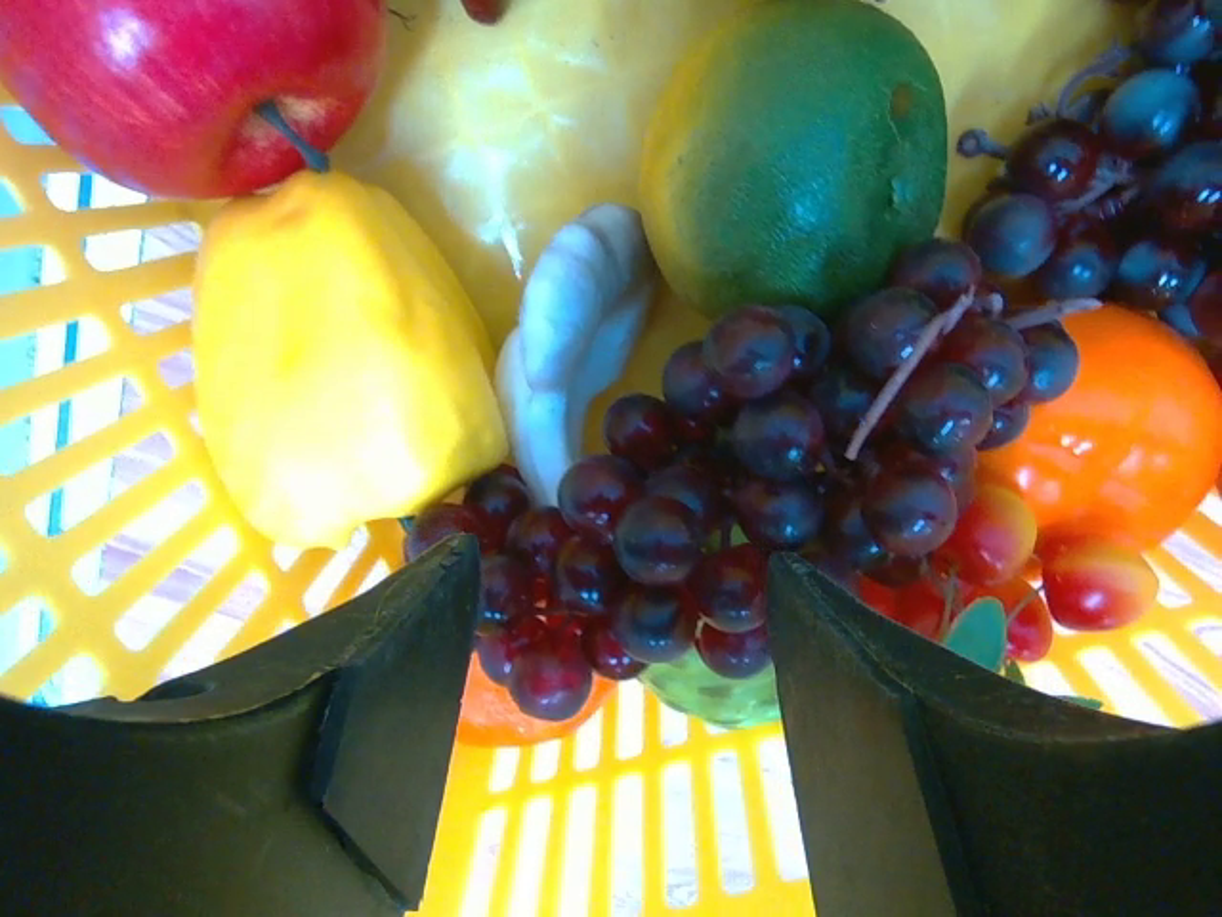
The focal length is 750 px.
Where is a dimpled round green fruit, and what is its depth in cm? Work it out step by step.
Location: (795, 157)
Opposite edges: (644, 158), (946, 158)
Size in the image = 946 - 644 = 302 px
Actual size: about 6.5 cm
Distance = focal length * actual size / size in the image = 750 * 6.5 / 302 = 16.1 cm
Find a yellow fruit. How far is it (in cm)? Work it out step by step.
Location: (346, 396)
Opposite edges: (252, 197), (406, 514)
Size in the image = sqrt((406 - 252)^2 + (514 - 197)^2) = 352 px
Actual size: about 8.7 cm
Distance = focal length * actual size / size in the image = 750 * 8.7 / 352 = 18.5 cm
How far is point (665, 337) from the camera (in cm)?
22.0
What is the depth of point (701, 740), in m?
0.224
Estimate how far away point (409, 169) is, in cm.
21.6
